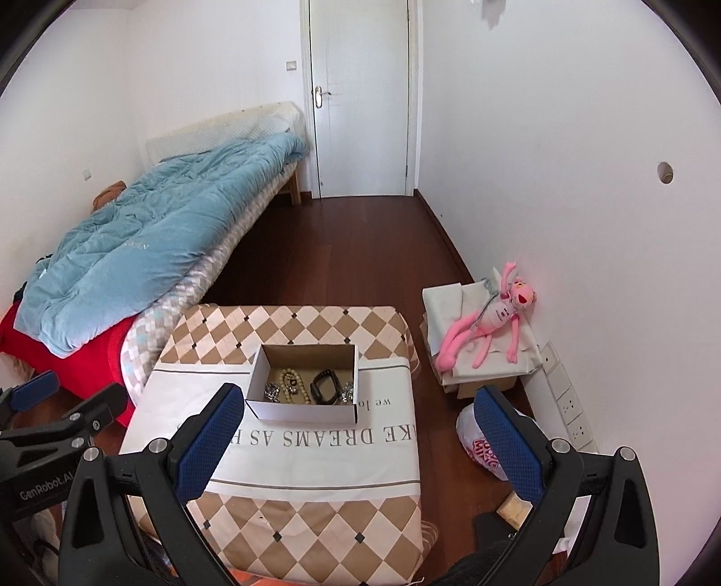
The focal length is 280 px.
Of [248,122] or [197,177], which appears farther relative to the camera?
[248,122]

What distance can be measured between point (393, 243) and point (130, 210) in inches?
63.62

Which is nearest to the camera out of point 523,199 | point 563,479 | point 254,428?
point 563,479

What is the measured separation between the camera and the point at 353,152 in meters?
2.15

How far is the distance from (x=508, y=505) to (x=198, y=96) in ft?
10.43

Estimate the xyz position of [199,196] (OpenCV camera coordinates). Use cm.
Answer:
(-60.5, -42.1, 87.6)

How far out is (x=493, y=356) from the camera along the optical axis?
0.83m

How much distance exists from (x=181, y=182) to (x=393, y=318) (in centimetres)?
169.8

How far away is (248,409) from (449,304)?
802mm

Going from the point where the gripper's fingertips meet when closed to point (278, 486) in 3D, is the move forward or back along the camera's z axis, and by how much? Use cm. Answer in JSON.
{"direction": "forward", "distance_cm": 22.5}

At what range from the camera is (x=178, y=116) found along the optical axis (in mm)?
1663

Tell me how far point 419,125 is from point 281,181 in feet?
4.29

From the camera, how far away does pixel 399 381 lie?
0.51 metres

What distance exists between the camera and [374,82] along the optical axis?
66.97 inches

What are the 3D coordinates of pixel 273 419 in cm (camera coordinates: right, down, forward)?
(-14.8, 19.8, 44.2)

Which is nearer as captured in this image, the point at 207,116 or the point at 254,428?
the point at 254,428

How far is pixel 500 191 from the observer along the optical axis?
93.6 centimetres

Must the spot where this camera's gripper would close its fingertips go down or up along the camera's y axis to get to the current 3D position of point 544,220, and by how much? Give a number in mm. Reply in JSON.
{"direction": "up", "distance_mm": 305}

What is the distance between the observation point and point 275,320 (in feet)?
2.07

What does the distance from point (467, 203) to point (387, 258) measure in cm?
57.8

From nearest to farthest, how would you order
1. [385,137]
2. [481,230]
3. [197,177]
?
[481,230]
[197,177]
[385,137]

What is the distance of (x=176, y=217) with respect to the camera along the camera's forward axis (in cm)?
73.7

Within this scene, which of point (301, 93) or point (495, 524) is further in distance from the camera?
point (301, 93)

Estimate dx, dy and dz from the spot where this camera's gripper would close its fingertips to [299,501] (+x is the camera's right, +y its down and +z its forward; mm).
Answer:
(-89, 257, 209)

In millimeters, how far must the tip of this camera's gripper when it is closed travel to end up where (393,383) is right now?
391

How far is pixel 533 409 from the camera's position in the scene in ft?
2.53

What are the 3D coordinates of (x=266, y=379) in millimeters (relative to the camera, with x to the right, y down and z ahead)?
(-173, 139, 495)
